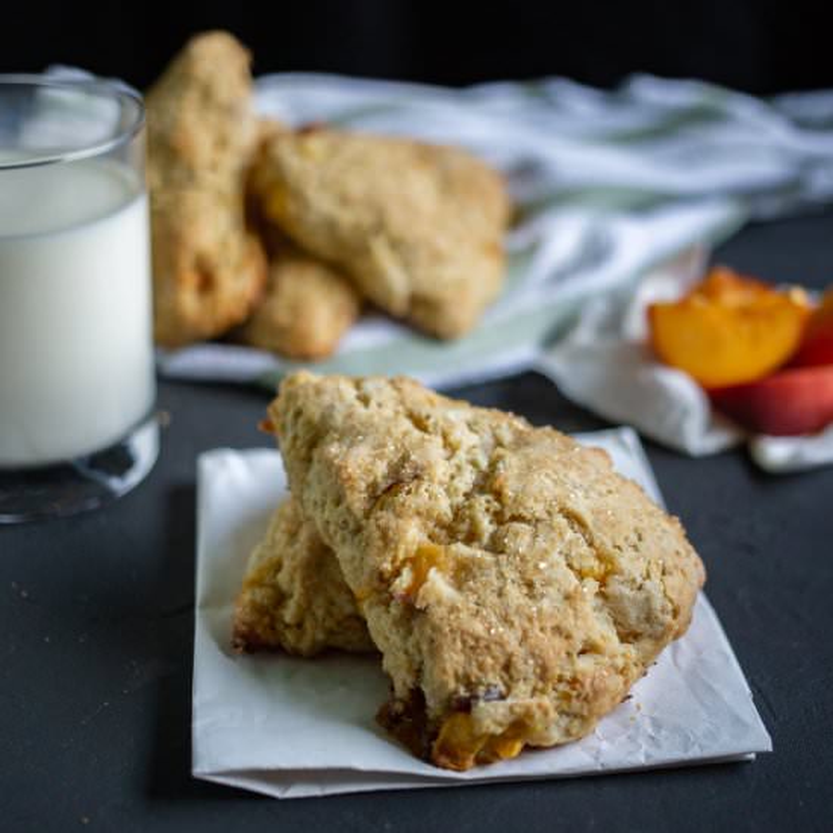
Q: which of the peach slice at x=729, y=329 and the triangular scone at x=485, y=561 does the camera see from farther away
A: Looks like the peach slice.
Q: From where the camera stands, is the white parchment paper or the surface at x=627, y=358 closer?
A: Closer: the white parchment paper
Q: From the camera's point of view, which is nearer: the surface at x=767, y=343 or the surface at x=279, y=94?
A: The surface at x=767, y=343 is closer.
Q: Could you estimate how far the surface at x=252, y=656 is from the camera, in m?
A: 0.530 metres from the camera.
